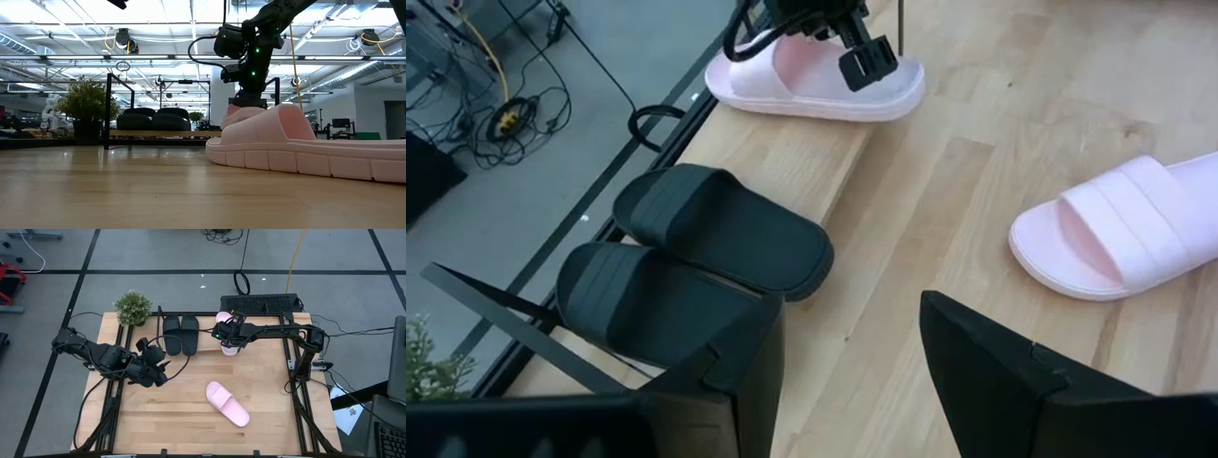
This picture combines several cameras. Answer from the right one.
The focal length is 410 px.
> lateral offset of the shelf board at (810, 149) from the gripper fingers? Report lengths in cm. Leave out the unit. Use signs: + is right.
-1.7
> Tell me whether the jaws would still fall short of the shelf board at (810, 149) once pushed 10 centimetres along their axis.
Yes
